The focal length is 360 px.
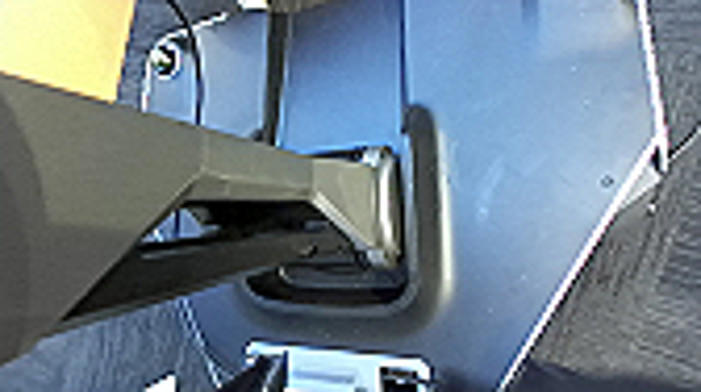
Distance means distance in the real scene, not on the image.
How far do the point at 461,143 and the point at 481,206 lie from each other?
0.069 m

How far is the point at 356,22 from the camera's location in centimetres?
47.0

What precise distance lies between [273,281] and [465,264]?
0.771 feet

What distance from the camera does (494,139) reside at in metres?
0.371

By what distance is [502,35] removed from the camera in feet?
1.240

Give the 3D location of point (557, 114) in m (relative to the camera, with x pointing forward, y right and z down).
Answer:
(0.353, 0.210, -0.082)

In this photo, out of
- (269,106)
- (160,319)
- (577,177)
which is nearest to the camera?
(577,177)

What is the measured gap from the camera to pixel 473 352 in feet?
1.189

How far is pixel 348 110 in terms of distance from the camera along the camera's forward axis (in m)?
0.462

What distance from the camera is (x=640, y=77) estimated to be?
1.085 feet

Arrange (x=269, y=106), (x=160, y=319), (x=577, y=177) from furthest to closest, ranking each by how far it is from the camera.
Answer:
1. (x=160, y=319)
2. (x=269, y=106)
3. (x=577, y=177)

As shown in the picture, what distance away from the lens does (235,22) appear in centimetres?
51.4

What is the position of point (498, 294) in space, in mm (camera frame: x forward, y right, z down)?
(358, 155, 93)

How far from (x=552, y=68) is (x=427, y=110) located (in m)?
0.125

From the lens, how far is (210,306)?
0.481 metres

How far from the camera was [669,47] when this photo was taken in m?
0.535

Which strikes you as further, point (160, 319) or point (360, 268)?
point (160, 319)

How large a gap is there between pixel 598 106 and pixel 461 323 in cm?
24.6

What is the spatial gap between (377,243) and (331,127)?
185 mm

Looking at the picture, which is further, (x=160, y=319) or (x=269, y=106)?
(x=160, y=319)

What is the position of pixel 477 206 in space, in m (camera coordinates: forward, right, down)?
(0.372, 0.140, 0.007)

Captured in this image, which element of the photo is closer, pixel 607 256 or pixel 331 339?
pixel 331 339

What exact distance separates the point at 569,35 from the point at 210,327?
531mm
